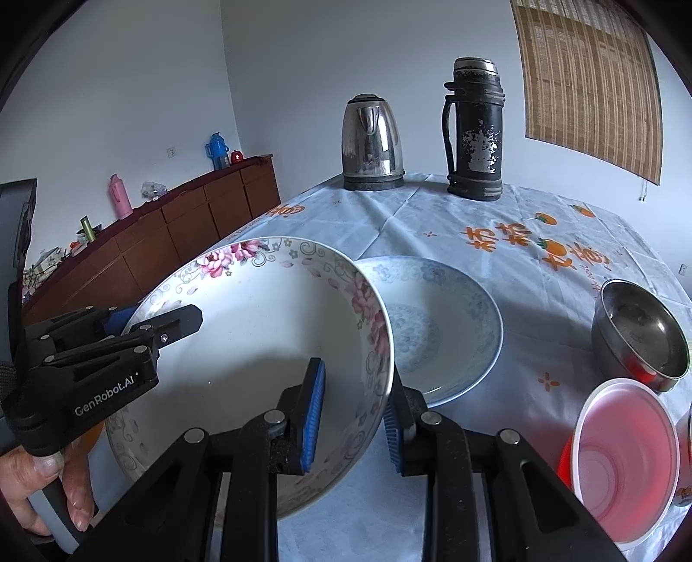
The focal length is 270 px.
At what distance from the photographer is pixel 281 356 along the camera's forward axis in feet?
0.49

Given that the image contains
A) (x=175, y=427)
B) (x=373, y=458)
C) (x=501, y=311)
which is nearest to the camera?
(x=175, y=427)

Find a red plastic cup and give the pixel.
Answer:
(623, 463)

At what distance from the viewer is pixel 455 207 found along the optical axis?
0.47 m

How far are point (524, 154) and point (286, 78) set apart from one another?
194.5cm

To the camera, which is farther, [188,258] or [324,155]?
[324,155]

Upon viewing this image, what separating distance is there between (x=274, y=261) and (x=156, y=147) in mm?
2438

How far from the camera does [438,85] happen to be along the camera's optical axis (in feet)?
4.09

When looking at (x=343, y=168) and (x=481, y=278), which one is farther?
(x=343, y=168)

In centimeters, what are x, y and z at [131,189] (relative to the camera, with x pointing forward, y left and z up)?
(148.3, 176.0, 87.6)

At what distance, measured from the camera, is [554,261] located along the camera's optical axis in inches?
11.66

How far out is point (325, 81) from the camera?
1541 mm

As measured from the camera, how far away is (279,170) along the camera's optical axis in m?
2.29

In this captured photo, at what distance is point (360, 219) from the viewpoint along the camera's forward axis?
456 millimetres

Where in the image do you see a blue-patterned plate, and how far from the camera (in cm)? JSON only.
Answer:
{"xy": [449, 333], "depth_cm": 21.9}

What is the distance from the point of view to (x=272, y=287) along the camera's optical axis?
0.566 ft

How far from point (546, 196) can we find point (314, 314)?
29.55 inches

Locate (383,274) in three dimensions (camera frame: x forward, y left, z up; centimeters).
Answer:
(27.7, -3.6, 2.4)

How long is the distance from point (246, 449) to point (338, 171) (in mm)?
2241

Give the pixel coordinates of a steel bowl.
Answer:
(639, 337)
